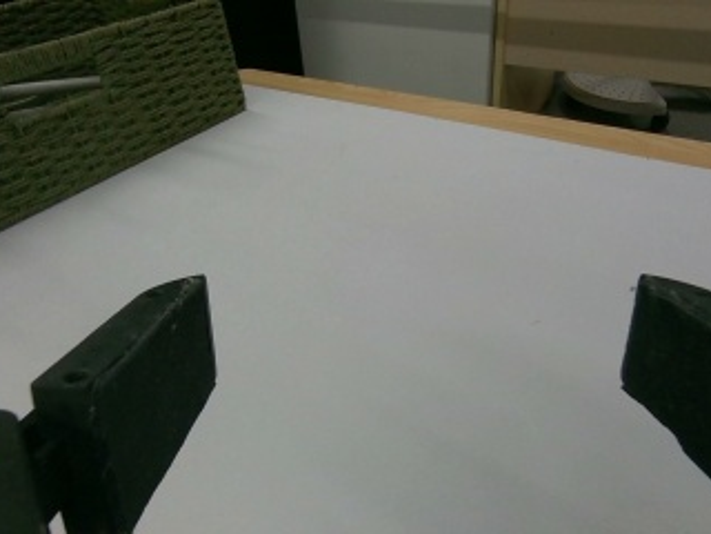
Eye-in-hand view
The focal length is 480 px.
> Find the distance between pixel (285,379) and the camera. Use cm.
about 25.7 centimeters
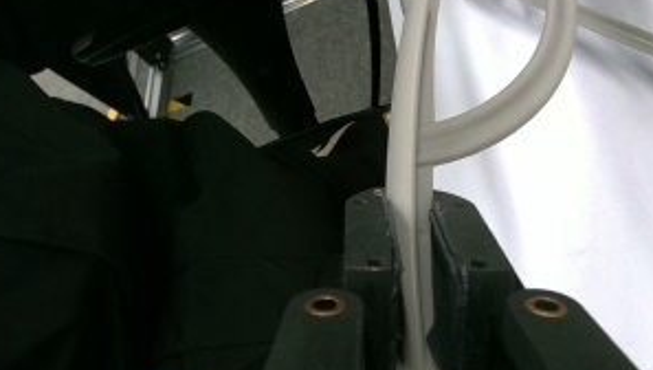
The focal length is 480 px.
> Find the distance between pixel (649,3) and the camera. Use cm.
about 25.4 centimeters
